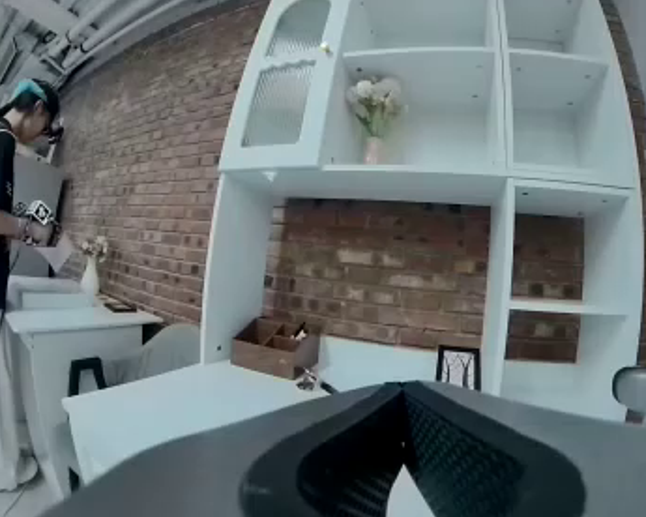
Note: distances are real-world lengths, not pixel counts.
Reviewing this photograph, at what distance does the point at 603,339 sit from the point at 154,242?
173.7 centimetres

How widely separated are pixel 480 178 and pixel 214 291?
2.325 feet

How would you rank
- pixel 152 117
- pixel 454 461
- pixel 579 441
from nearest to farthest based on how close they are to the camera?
pixel 579 441 < pixel 454 461 < pixel 152 117

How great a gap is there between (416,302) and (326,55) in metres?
0.737

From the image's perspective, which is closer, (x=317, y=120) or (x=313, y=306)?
(x=317, y=120)

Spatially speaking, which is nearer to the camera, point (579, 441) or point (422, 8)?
point (579, 441)

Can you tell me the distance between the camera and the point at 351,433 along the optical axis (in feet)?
0.259

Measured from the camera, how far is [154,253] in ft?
4.419

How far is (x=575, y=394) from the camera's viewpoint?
514mm

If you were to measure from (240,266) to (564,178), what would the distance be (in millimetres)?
849

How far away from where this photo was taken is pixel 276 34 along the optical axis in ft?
2.398

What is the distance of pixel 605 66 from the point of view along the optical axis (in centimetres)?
36.8

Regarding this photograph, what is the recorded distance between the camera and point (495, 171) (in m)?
0.468

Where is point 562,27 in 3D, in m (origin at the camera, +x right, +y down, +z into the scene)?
(0.704, -0.745, 0.516)

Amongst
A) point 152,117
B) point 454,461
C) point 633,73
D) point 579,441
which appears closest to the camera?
point 579,441

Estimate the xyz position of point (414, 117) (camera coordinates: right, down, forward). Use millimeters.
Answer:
(271, -447, 789)

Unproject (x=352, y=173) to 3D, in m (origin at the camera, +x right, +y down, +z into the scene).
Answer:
(0.063, -0.192, 0.618)

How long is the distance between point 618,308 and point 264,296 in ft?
3.411

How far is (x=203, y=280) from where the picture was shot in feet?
3.896

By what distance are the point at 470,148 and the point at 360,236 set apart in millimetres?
441

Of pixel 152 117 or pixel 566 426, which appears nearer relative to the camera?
pixel 566 426

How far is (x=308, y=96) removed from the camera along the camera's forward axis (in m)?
0.641

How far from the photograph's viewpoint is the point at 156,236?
4.431ft
